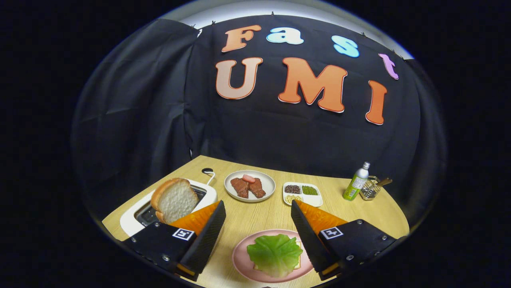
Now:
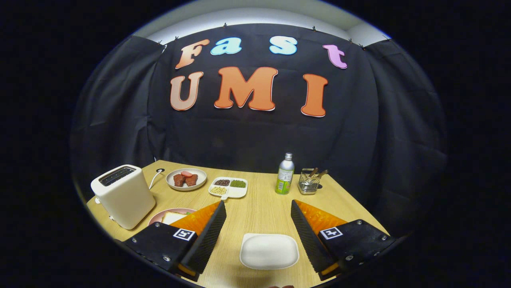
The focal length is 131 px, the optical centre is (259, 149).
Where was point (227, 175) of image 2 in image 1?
[290, 178]
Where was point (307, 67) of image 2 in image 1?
[370, 73]
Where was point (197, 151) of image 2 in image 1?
[248, 147]
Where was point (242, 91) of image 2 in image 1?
[312, 87]
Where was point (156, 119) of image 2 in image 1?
[194, 106]
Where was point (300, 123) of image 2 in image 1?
[362, 128]
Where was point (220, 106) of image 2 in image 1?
[285, 100]
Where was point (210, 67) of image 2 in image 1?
[270, 55]
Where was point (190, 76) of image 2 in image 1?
[244, 61]
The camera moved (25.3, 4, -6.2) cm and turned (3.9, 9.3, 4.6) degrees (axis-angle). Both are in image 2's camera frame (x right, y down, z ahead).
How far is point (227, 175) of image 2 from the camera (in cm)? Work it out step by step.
Match in image 1: (290, 178)
Lens distortion: too large to triangulate
Depth ~ 71.0 cm
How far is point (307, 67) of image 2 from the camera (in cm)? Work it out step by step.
Match in image 1: (370, 73)
Lens distortion: too large to triangulate
Depth ~ 62.4 cm
